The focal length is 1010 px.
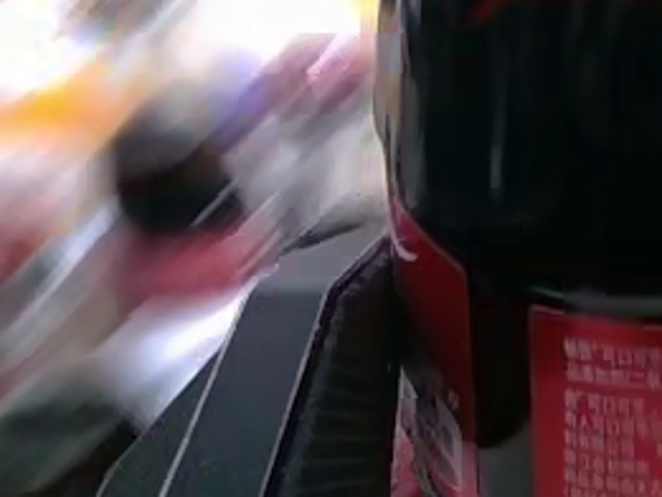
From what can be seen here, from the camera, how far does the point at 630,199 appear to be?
63 millimetres

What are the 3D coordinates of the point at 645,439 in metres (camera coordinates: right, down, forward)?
(0.022, 0.014, 0.070)

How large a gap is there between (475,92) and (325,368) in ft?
0.073

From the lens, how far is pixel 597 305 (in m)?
0.066

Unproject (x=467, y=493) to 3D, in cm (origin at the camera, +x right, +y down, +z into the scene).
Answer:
(1.2, 2.0, 8.4)

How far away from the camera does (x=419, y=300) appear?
0.261 feet

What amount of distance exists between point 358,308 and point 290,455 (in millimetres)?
17

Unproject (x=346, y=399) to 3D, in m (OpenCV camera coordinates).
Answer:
(0.001, 0.011, 0.076)

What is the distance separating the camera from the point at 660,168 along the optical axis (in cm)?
6.2

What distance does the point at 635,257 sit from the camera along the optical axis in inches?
2.52

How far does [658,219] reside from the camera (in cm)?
6.3

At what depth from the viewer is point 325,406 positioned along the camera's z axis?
0.235 feet

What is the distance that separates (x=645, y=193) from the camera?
0.063 meters

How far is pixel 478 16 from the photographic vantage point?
0.067 m
